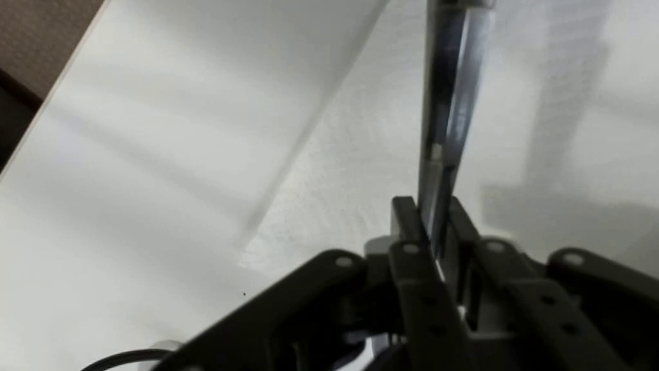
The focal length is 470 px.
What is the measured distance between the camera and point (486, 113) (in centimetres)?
19.1

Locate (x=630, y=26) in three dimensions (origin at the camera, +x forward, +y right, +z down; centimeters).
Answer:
(16.4, 10.7, -5.7)

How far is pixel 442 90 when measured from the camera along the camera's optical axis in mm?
125

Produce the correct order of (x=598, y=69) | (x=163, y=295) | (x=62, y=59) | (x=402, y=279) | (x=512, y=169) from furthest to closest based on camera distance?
(x=62, y=59), (x=163, y=295), (x=512, y=169), (x=598, y=69), (x=402, y=279)

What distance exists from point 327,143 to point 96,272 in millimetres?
171

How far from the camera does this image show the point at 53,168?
24.8cm

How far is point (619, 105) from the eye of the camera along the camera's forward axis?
7.11 inches

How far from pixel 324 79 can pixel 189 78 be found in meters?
0.060

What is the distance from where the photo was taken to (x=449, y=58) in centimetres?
11.9

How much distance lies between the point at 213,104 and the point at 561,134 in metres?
0.149

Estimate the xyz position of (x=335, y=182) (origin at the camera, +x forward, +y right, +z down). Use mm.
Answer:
(223, 3, -1)

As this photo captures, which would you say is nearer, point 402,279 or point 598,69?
point 402,279

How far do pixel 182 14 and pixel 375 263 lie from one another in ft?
0.430

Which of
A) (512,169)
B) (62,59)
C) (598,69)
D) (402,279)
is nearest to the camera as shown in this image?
(402,279)

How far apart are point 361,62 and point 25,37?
1.193 m

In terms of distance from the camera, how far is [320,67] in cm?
19.4

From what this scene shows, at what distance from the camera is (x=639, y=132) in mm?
185

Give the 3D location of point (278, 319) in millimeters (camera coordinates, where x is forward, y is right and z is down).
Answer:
(99, -10, 28)

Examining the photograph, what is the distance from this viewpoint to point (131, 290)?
0.955 feet

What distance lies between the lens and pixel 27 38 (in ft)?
3.616

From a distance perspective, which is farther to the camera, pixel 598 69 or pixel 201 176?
pixel 201 176

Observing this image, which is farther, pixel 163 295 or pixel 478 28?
pixel 163 295

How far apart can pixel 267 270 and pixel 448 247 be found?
13.7cm
